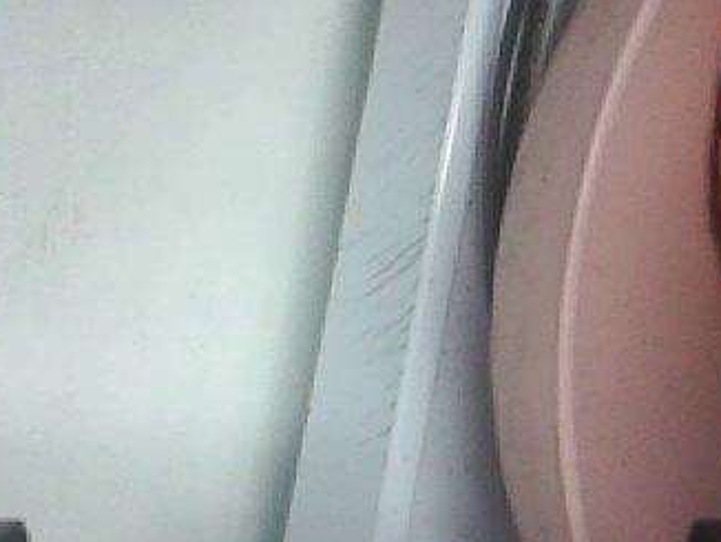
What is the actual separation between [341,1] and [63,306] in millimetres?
88

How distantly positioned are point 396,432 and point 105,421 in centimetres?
5.9

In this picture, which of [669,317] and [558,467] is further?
[669,317]

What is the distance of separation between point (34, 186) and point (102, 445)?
0.166 feet

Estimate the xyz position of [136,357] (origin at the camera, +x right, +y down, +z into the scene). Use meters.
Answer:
(-0.044, 0.017, 0.214)

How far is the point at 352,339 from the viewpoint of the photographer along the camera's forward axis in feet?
0.69

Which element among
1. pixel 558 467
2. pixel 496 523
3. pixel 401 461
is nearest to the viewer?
pixel 558 467

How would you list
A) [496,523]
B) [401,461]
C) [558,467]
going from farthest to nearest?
[496,523], [401,461], [558,467]

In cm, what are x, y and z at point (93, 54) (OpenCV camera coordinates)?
(-4.9, -4.0, 20.5)

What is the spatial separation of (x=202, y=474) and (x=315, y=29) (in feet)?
0.31

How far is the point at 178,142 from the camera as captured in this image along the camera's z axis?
216mm

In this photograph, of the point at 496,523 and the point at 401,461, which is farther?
the point at 496,523

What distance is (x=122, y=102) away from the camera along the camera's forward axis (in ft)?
0.69

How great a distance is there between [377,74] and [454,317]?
2.07 inches

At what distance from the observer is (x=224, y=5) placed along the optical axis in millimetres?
221

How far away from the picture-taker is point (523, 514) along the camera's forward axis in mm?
186

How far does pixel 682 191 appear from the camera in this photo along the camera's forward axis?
22.8 centimetres

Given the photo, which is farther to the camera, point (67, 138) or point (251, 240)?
point (251, 240)

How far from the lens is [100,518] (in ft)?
0.69

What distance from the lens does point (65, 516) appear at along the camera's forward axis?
20.8cm

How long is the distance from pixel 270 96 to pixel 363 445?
0.253ft

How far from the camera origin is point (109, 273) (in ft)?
0.69

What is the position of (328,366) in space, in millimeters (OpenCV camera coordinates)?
(-6, 18, 213)
